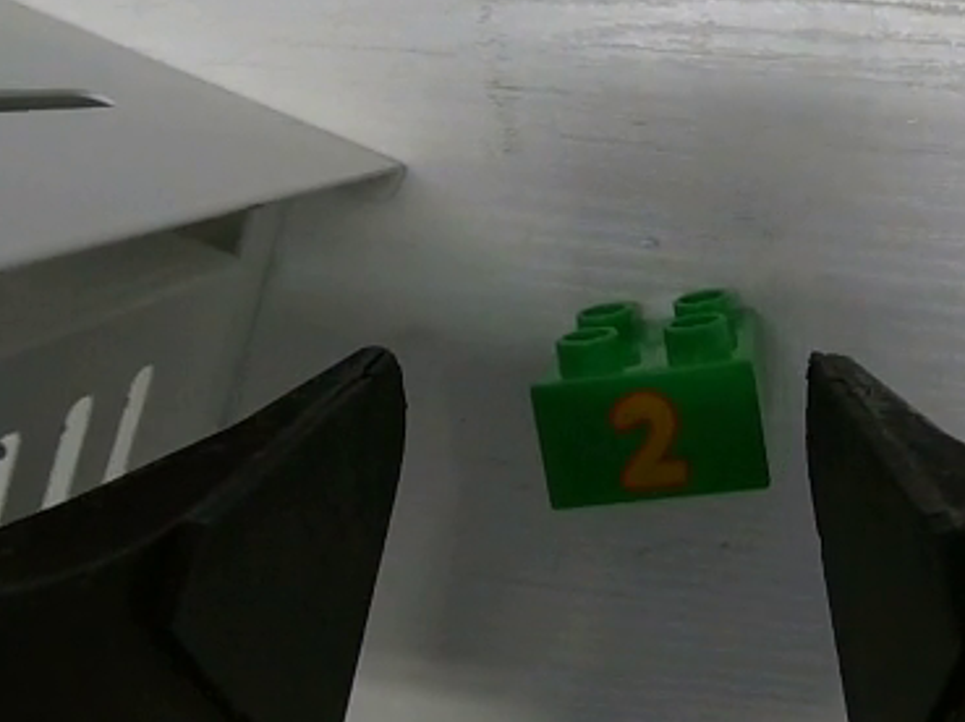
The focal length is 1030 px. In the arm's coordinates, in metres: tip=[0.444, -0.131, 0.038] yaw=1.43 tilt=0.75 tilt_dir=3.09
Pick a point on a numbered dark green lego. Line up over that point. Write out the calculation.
Numbered dark green lego: pixel (652, 438)
Going straight down, the gripper lands at: (599, 376)
Offset right in the image ≈ 0.008 m
Offset up in the image ≈ -0.007 m
Image right, in the arm's axes = (cos(yaw), sin(yaw)) = (cos(1.43), sin(1.43)) = (0.140, 0.990)
Image up, in the arm's axes = (-sin(yaw), cos(yaw)) = (-0.990, 0.140)
Move = offset right × image right + offset up × image up = 0.008 × (0.140, 0.990) + (-0.007) × (-0.990, 0.140) = (0.008, 0.007) m
Target = tip + move = (0.444, -0.131) + (0.008, 0.007) = (0.452, -0.124) m
Length of the move = √(0.008² + 0.007²) = 0.011 m
Already lined up (within 0.02 m)? 0.011 < 0.02, so yes
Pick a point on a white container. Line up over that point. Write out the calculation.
White container: pixel (56, 213)
Going straight down, the gripper lands at: (599, 376)
Offset right in the image ≈ -0.045 m
Offset up in the image ≈ 0.029 m
Image right, in the arm's axes = (cos(yaw), sin(yaw)) = (cos(1.43), sin(1.43)) = (0.140, 0.990)
Image up, in the arm's axes = (-sin(yaw), cos(yaw)) = (-0.990, 0.140)
Move = offset right × image right + offset up × image up = -0.045 × (0.140, 0.990) + 0.029 × (-0.990, 0.140) = (-0.035, -0.040) m
Target = tip + move = (0.444, -0.131) + (-0.035, -0.040) = (0.409, -0.171) m
Length of the move = √((-0.035)² + (-0.040)²) = 0.053 m
Already lined up (within 0.02 m)? 0.053 ≥ 0.02, so no
